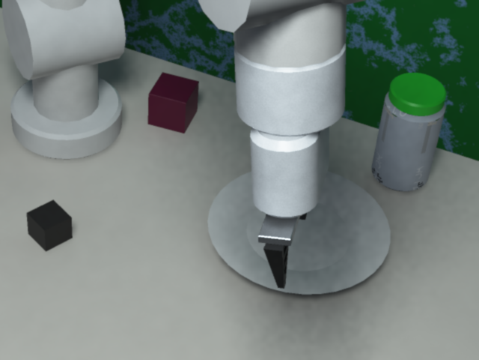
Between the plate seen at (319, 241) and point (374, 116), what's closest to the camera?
plate seen at (319, 241)
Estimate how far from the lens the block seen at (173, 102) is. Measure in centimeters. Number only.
126.3
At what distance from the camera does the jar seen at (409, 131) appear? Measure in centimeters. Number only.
117.8
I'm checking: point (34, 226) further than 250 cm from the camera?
No.
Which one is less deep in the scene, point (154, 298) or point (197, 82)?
point (154, 298)
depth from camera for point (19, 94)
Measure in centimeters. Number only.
126.4
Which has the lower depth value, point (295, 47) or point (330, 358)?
point (295, 47)
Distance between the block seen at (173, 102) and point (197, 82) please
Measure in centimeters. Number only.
4.5
